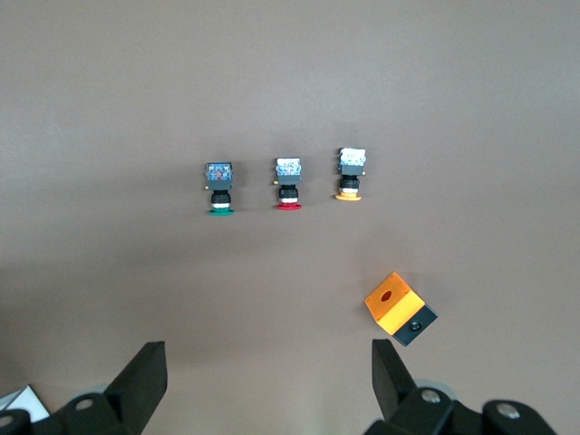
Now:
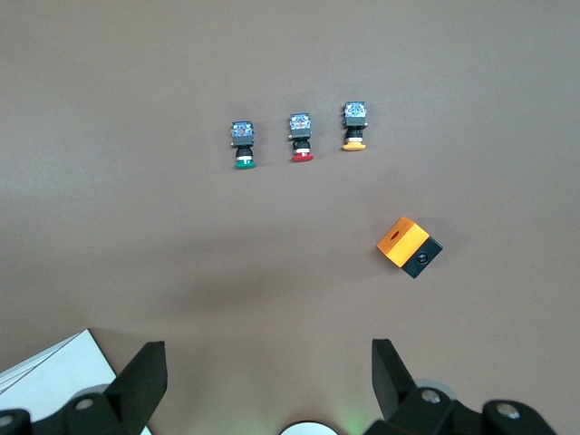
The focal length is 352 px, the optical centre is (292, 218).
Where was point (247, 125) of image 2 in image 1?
[226, 167]
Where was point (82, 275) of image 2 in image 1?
[21, 327]
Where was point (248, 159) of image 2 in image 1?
[226, 206]
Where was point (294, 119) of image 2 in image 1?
[281, 163]
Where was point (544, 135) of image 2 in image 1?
[549, 193]
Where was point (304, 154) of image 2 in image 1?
[291, 204]
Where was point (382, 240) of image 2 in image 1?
[371, 296]
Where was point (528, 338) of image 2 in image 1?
[508, 392]
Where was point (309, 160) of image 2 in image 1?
[296, 209]
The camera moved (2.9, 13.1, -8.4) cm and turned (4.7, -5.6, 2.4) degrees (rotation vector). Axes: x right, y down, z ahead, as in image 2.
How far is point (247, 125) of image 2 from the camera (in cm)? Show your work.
In image 1: (226, 167)
Lens distortion: small
With the camera's turn undone = (226, 167) rotated by (-4.7, 5.6, -2.4) degrees = (260, 199)
Disparity in y = 199 - 125 = 74 px
Pixels from centre = 199 - 218 = -19 px
Depth = (focal length * move down - pixels from centre * move ahead) / disparity = (352 * 13.1 - (-19) * (-8.4)) / 74 = (4611.2 - 159.6) / 74 = 4451.6 / 74 = 60.2 cm
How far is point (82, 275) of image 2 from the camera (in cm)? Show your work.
In image 1: (21, 327)
Lens distortion: small
With the camera's turn undone = (21, 327) rotated by (-4.7, 5.6, -2.4) degrees = (70, 361)
Disparity in y = 361 - 275 = 86 px
Pixels from centre = 361 - 218 = 143 px
Depth = (focal length * move down - pixels from centre * move ahead) / disparity = (352 * 13.1 - 143 * (-8.4)) / 86 = (4611.2 - (-1201.2)) / 86 = 5812.4 / 86 = 67.6 cm
